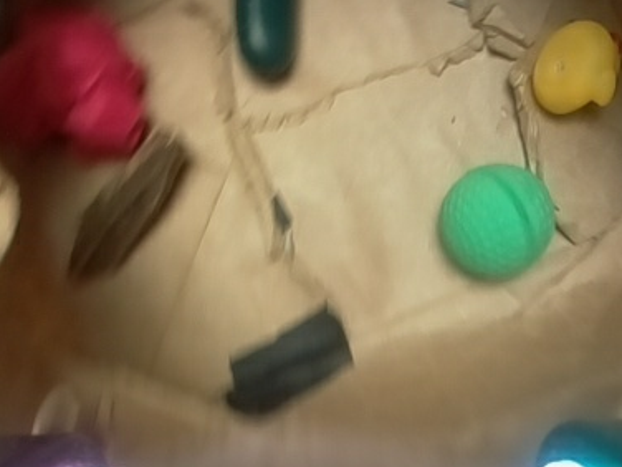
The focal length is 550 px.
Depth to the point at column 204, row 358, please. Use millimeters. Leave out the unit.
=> 216
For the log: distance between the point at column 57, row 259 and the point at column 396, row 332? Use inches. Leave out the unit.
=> 5.4
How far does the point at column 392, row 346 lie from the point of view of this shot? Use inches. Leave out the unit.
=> 8.3
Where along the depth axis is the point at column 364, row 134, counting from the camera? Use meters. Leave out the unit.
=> 0.219
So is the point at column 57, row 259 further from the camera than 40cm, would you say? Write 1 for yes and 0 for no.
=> 0
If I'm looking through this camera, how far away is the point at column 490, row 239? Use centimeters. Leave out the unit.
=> 19.7
